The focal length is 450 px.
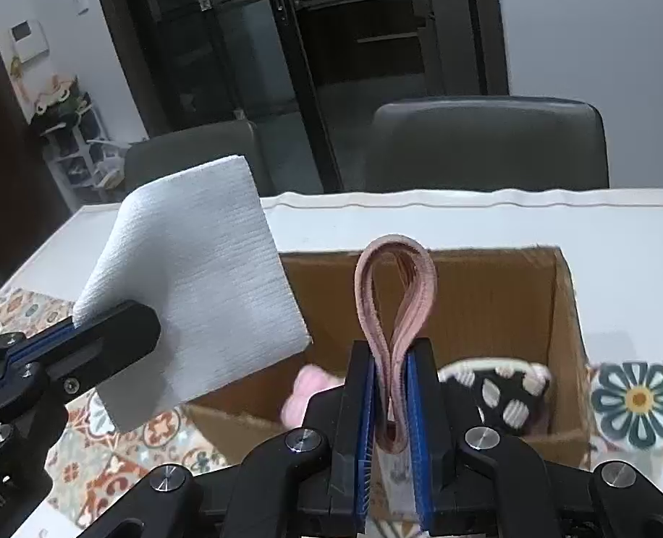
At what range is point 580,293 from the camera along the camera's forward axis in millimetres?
409

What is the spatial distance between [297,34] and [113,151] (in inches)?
39.66

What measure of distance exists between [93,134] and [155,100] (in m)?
0.367

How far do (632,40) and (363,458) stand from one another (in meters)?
1.385

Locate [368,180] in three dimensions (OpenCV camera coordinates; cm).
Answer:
(5.8, -13.9, 69.2)

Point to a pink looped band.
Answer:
(397, 301)

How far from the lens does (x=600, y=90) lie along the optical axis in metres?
1.083

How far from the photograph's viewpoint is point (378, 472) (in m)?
0.223

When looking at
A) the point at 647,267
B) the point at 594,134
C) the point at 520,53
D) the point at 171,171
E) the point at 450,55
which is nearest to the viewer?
the point at 647,267

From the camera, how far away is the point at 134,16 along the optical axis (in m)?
1.576

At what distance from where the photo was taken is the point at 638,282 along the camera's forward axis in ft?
1.277

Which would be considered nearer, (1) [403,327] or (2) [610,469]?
(2) [610,469]

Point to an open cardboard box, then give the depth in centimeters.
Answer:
(498, 294), 29.9 centimeters

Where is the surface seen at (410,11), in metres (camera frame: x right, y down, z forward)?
(0.521, -1.839, 2.771)

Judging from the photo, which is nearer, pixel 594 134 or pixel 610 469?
pixel 610 469

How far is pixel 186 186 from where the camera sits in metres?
0.152

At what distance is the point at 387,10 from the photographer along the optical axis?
283.0 cm

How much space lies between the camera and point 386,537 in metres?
0.291

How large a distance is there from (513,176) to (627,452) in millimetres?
419
